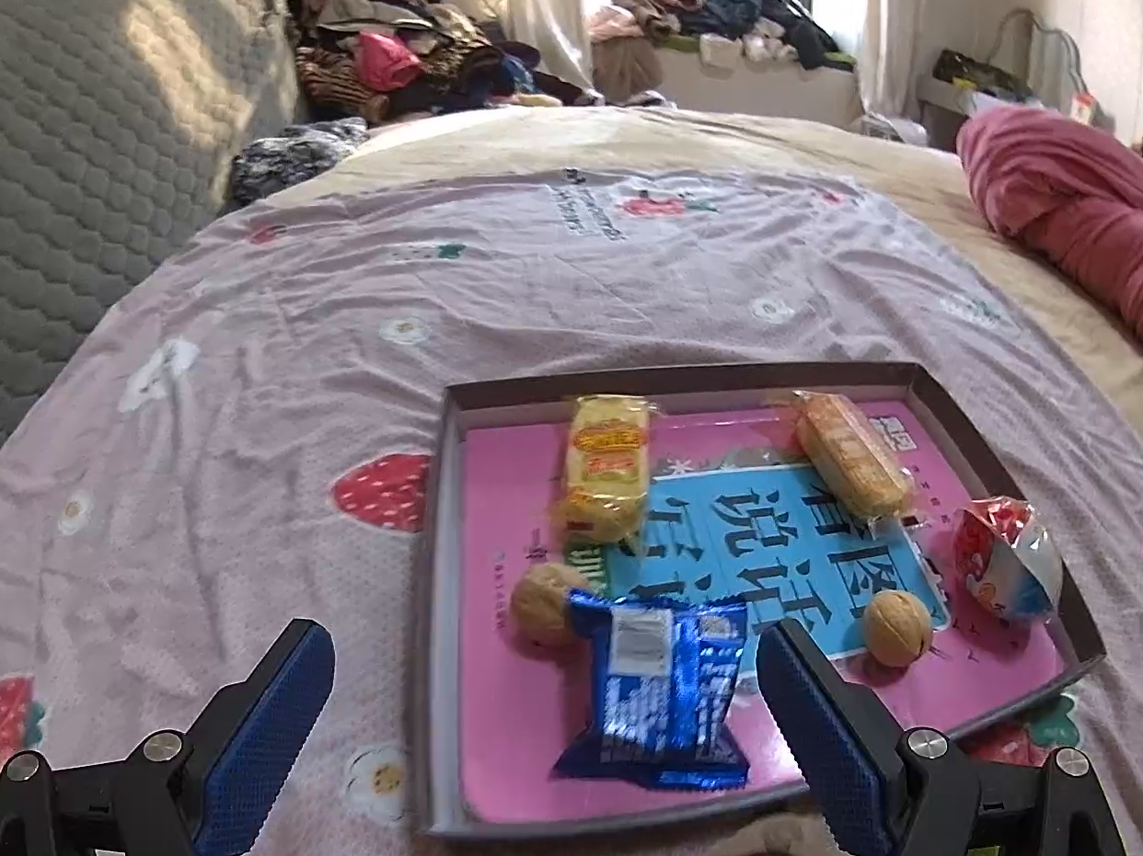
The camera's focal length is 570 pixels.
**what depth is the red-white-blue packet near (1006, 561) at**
It's about 18.9 cm away.

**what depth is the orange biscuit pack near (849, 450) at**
It's about 26.3 cm away.

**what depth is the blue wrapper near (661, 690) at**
It's about 18.4 cm away.

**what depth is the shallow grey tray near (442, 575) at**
It's about 23.7 cm away.

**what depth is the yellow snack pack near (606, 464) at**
It's about 26.6 cm away.

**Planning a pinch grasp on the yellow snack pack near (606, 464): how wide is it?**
It's about 4.1 cm across.

